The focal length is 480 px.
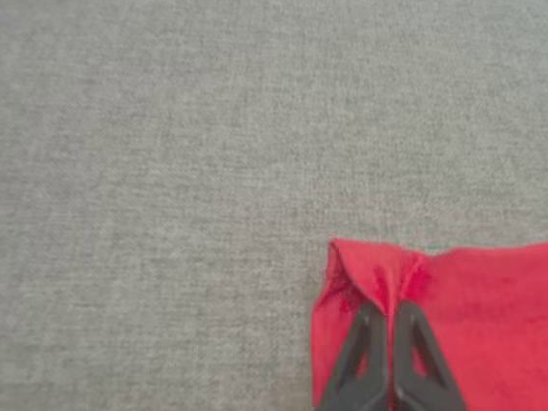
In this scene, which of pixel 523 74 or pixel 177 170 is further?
pixel 523 74

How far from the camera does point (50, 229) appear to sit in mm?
123

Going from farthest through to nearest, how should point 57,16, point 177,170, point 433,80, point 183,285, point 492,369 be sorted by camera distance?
point 57,16
point 433,80
point 177,170
point 183,285
point 492,369

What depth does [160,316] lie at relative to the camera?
107 millimetres

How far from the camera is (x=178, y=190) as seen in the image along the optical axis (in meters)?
0.128

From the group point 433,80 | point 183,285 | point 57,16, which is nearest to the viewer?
point 183,285

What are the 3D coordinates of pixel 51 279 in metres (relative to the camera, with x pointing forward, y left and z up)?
(0.115, 0.047, -0.016)

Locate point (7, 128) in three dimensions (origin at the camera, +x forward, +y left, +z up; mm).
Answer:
(144, 66, 18)

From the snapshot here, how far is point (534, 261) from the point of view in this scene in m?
0.106

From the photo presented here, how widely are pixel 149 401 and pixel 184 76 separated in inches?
3.76

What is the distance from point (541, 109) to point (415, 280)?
0.271 ft

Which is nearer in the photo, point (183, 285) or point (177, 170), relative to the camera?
point (183, 285)

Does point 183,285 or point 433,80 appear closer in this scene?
point 183,285

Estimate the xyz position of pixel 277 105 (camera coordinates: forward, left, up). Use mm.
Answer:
(147, -2, 28)

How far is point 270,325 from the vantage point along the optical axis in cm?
10.4

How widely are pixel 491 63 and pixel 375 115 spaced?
0.052 meters

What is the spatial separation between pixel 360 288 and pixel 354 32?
0.102 meters

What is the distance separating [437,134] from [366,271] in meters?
0.055

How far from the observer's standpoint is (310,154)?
0.441ft

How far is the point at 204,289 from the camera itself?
0.363 feet

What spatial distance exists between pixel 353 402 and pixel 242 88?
0.343ft

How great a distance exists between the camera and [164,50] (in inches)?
6.44

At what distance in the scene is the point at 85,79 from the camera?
0.156 m
